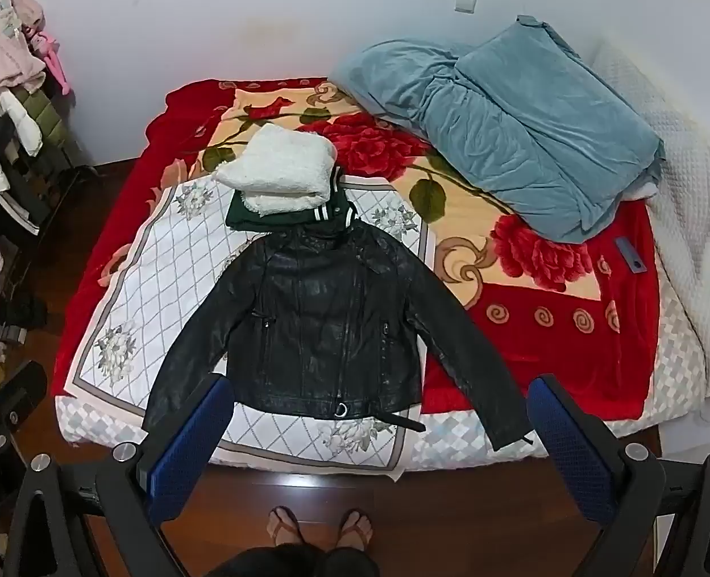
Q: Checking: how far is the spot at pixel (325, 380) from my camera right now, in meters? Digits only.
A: 0.655
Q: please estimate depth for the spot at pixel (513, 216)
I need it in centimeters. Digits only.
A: 92.4
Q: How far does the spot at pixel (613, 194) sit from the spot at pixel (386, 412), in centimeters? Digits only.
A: 99.9
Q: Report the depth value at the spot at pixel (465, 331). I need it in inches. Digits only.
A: 27.4
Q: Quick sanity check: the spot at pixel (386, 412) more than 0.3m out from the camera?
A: yes
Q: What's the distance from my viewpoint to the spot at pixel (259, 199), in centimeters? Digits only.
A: 84.4
